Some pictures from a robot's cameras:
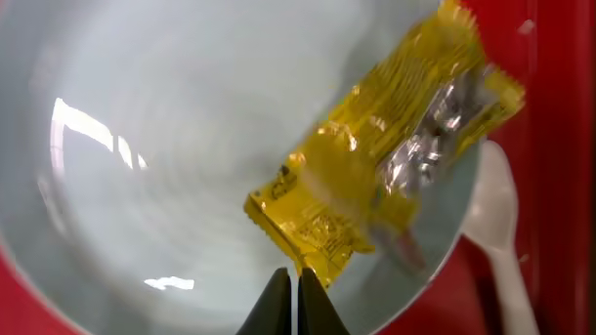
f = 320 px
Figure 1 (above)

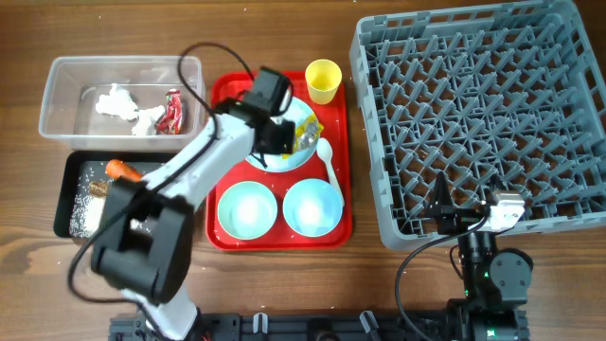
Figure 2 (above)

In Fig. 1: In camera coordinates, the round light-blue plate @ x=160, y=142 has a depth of 12.9 cm.
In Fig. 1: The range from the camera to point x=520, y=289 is 15.5 cm.
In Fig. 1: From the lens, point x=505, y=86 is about 11.9 cm away.
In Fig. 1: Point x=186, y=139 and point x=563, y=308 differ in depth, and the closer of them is point x=186, y=139.
